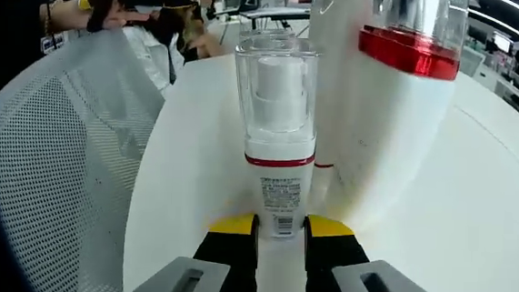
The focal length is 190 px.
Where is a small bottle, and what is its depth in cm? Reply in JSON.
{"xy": [276, 64], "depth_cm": 5.2}
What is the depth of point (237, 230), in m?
0.083
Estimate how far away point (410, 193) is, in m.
0.145
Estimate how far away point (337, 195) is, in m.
0.106
